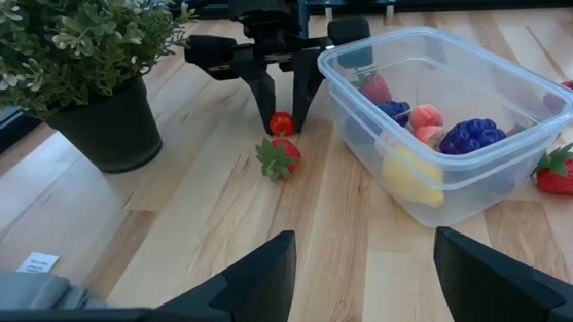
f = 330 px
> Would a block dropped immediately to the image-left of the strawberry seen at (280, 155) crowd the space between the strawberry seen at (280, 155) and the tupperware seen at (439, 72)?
No.
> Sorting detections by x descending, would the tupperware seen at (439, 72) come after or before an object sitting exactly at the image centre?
Before.
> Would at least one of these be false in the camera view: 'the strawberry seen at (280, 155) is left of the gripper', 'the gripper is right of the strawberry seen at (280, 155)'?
No.
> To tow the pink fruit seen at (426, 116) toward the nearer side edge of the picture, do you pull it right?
Yes.
